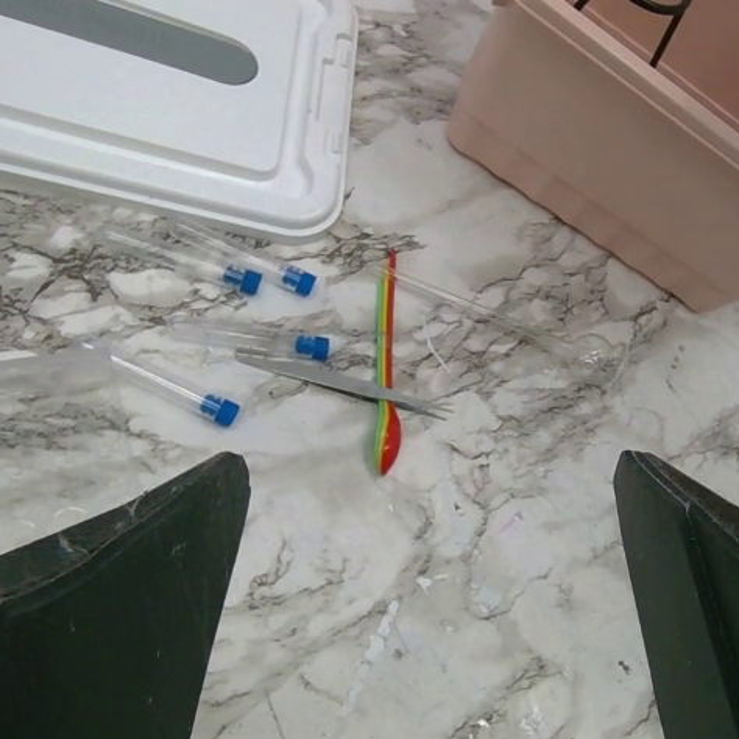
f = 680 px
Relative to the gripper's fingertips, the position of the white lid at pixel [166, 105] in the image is higher.
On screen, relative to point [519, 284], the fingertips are lower.
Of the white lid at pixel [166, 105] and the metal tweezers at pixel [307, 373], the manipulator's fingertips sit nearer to the metal tweezers.
